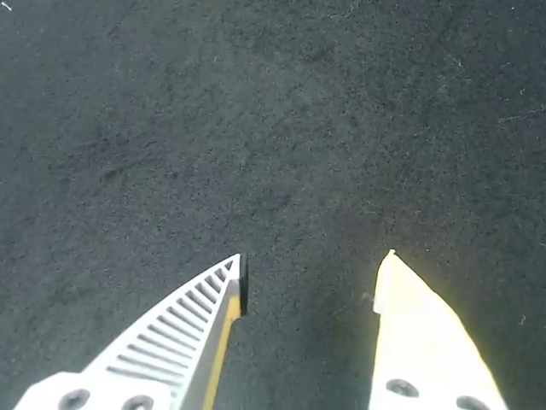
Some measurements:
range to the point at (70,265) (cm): 19
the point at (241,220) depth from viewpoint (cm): 19
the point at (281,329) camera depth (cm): 17
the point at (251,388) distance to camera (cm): 16
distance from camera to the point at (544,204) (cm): 18
